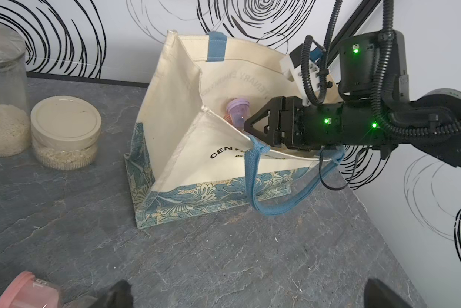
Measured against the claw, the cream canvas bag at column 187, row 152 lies left.
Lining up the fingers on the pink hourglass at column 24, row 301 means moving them 0.222 metres left and 0.151 metres down.
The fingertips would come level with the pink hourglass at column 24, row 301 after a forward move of 0.093 metres.
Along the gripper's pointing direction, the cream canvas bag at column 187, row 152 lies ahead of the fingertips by 0.192 metres.
